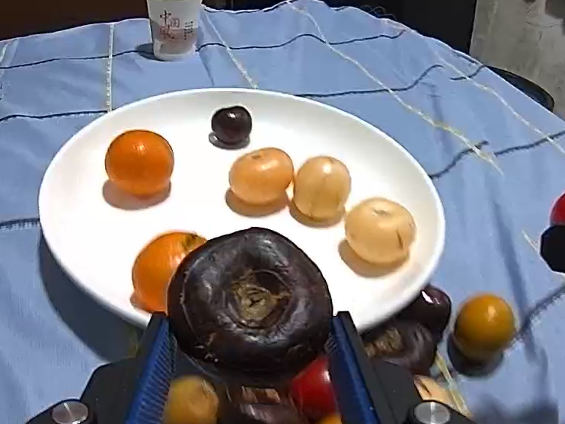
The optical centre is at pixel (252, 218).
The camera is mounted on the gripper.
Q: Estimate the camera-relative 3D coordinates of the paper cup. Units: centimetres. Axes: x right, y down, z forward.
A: (-8.8, -23.5, 50.6)
